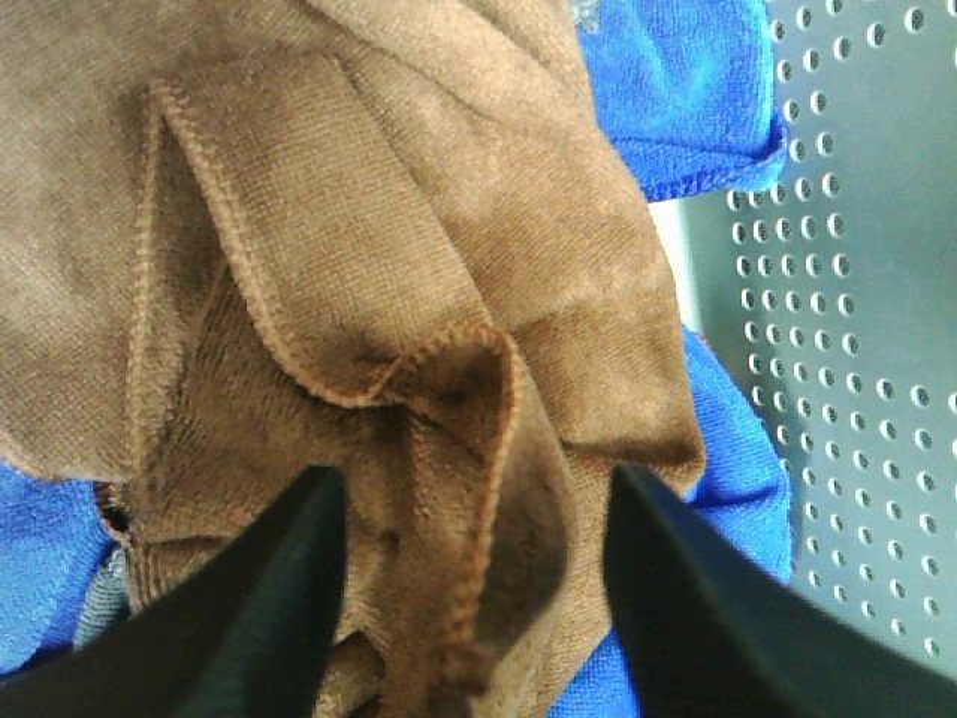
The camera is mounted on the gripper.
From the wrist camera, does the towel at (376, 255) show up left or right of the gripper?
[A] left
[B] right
[A] left
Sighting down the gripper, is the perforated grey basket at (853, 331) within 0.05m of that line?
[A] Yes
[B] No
[B] No
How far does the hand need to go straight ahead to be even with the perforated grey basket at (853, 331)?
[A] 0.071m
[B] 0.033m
[A] 0.071m
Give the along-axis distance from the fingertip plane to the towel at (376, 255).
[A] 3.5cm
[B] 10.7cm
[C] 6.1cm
[A] 3.5cm
